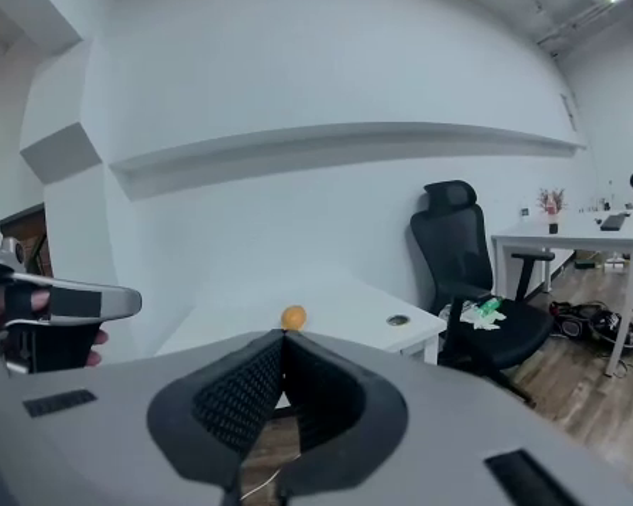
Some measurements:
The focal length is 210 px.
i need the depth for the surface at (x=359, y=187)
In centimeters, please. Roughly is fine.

104

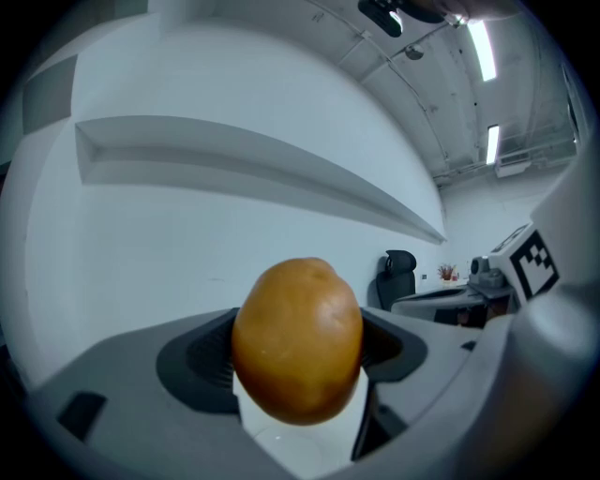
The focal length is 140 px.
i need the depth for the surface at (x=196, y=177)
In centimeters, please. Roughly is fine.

38

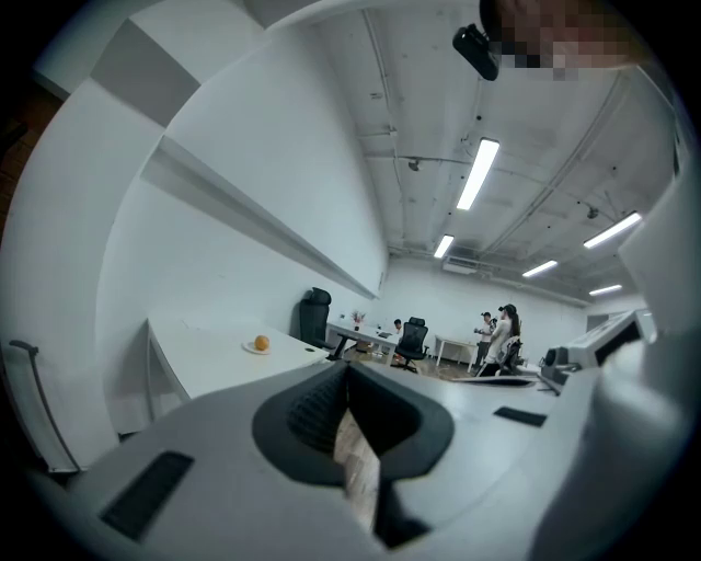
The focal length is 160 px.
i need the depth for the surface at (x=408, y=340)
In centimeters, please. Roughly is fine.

310

